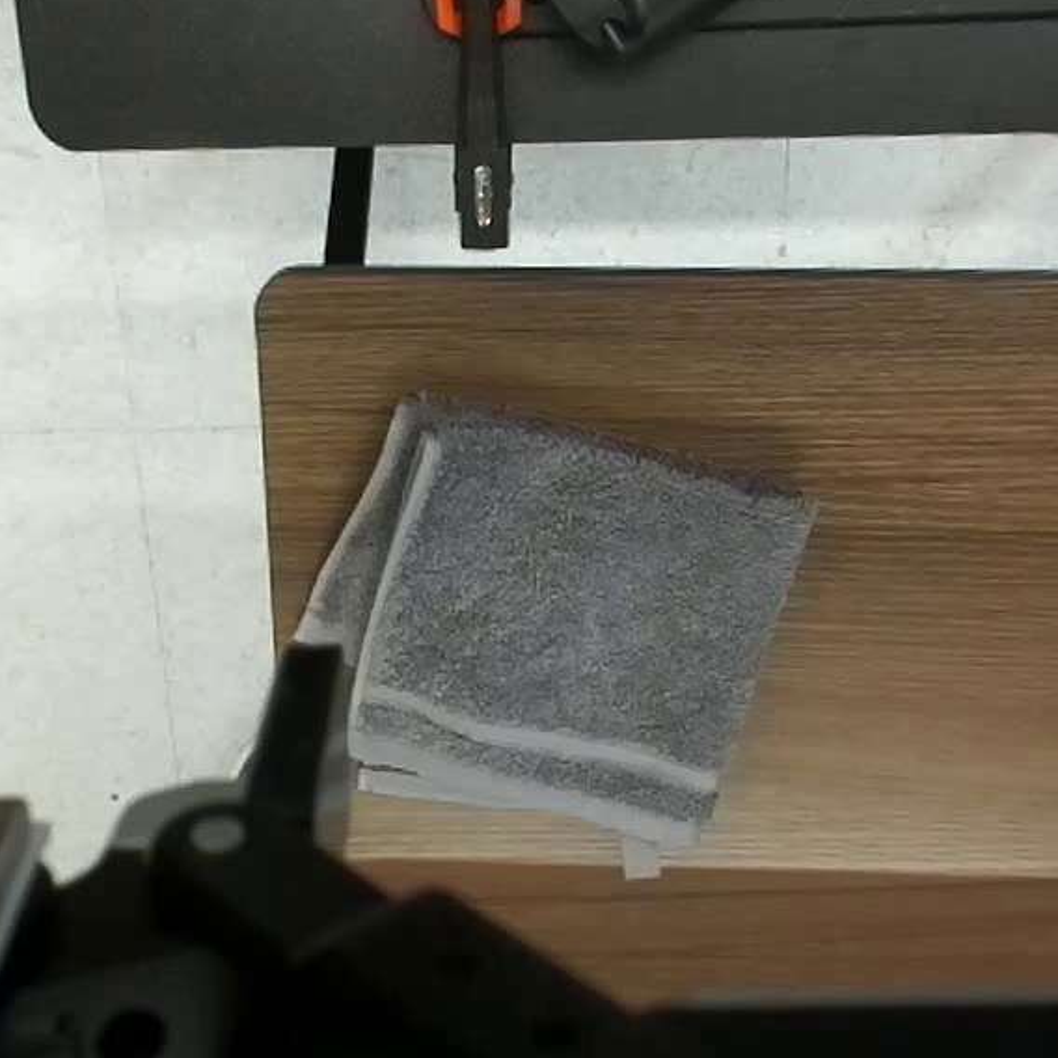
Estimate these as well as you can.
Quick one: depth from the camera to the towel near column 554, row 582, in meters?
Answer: From the viewpoint of this photo, the towel near column 554, row 582 is 0.552 meters away.
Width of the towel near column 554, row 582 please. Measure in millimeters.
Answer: For the towel near column 554, row 582, the width is 185 millimeters.
